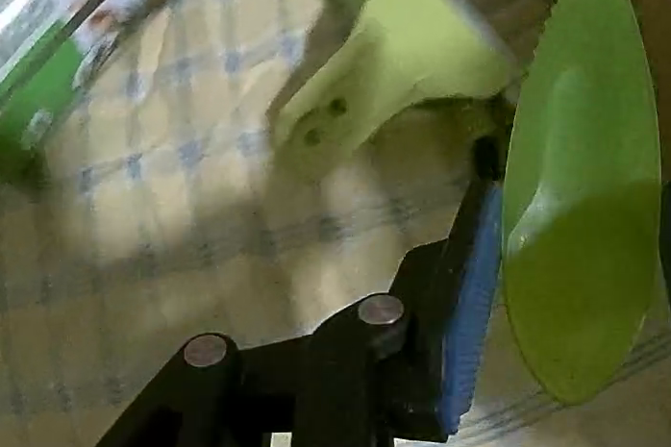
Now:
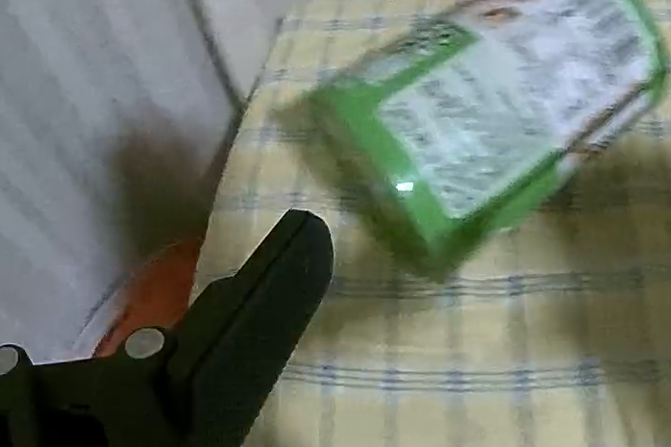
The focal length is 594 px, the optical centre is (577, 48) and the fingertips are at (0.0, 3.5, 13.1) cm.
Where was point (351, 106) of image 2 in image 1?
out of view
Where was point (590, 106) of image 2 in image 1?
out of view
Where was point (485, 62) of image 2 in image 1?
out of view
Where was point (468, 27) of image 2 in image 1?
out of view
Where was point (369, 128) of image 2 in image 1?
out of view
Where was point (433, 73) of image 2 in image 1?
out of view
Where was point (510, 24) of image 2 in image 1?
out of view
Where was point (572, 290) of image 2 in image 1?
[130, 176]
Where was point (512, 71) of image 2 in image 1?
out of view
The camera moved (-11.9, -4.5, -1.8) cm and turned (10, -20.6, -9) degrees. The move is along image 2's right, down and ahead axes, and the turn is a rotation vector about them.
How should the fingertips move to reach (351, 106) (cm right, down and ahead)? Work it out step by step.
Same point in image 1: out of view, so can't triangulate
Estimated depth: about 21.2 cm
Right of the camera: about -8.5 cm
Down from the camera: about 2.2 cm
From the fingertips = (right, down, depth) - fingertips = (-8.5, 2.2, 21.2) - (0.0, 3.5, 13.1) = (-8.5, -1.3, 8.1) cm
If I closed now, would that point be between the fingertips? no
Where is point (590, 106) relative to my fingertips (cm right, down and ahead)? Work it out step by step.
Same point in image 1: out of view, so can't triangulate
Estimated depth: about 25.6 cm
Right of the camera = (x - centre x) * depth / focal length = (590 - 577) * 25.6 / 594 = 0.6 cm
Down from the camera = (y - centre y) * depth / focal length = (106 - 48) * 25.6 / 594 = 2.5 cm
From the fingertips = (right, down, depth) - fingertips = (0.6, 2.5, 25.6) - (0.0, 3.5, 13.1) = (0.6, -1.0, 12.5) cm
If I closed now, would that point be between the fingertips? no
